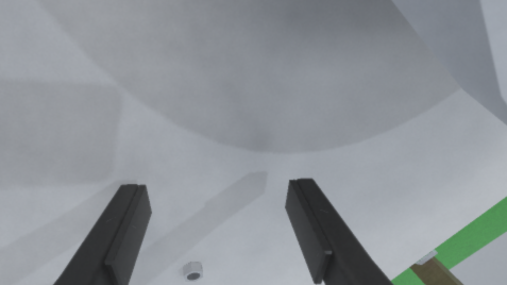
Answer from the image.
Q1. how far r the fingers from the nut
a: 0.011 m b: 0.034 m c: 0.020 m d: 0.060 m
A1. d: 0.060 m

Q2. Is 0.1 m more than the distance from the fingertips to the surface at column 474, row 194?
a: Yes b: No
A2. b: No

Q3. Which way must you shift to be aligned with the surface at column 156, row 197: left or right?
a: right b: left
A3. b: left

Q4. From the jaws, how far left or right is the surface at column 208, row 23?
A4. Left 0.002 m

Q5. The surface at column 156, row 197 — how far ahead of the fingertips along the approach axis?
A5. 0.009 m

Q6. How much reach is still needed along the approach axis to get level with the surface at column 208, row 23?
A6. 0.009 m

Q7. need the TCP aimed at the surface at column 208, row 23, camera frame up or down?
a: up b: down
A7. a: up

